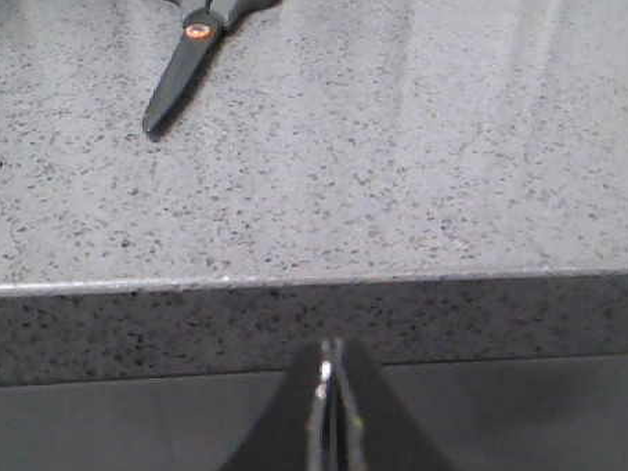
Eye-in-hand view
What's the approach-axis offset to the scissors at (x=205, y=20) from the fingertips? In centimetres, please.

Approximately 23.3 cm.

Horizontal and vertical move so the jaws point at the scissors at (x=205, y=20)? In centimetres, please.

5.7 cm left; 4.0 cm up.

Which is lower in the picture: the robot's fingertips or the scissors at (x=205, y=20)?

The robot's fingertips.

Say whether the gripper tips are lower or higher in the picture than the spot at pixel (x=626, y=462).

Higher.

